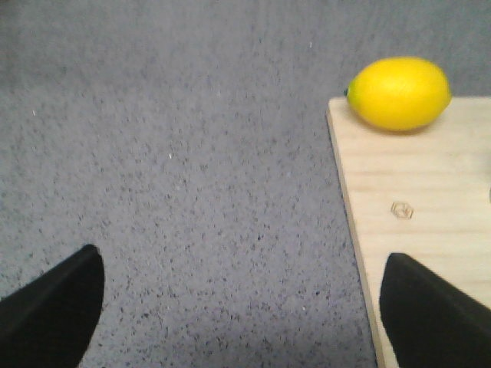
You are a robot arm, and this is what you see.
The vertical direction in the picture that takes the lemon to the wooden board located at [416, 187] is down.
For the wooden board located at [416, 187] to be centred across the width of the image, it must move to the left.
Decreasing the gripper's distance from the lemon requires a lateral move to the right.
